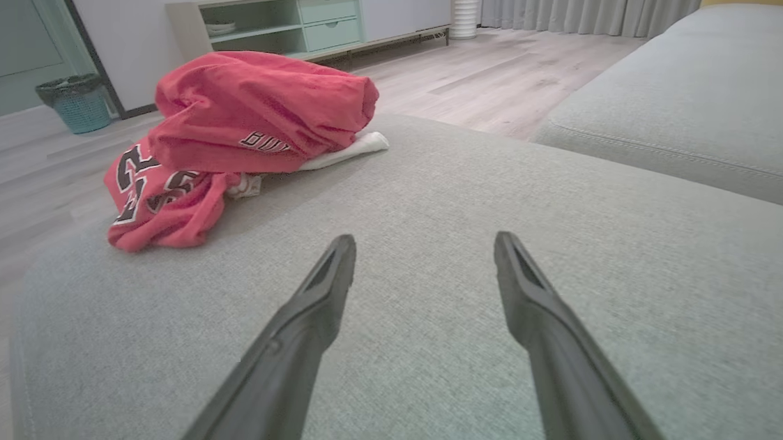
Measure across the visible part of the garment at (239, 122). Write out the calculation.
Actual size ≈ 23.9 cm
Opposite edges: (115, 204), (324, 67)
Size in pixels = sqrt((324 - 115)^2 + (204 - 67)^2) = 250 px
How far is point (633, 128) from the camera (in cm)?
48.3
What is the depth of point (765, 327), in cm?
16.6
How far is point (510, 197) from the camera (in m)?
0.283
